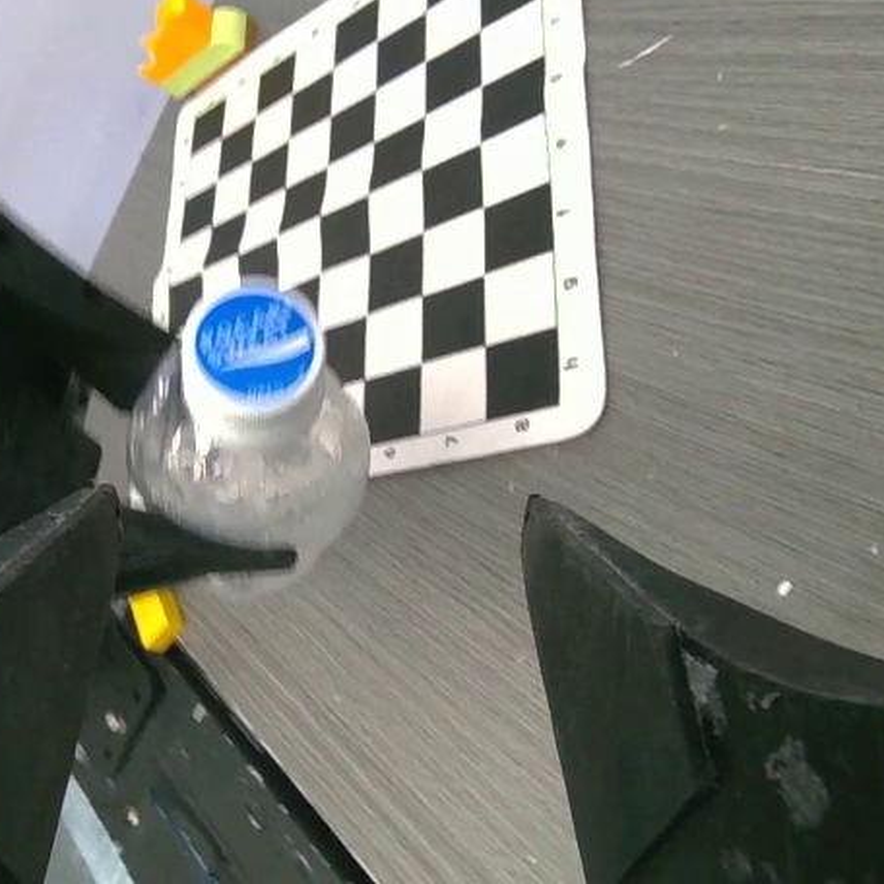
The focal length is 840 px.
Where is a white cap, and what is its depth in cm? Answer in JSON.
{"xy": [251, 340], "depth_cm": 17.5}
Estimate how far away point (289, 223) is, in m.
0.519
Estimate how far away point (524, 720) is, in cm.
32.6
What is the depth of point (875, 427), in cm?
26.9
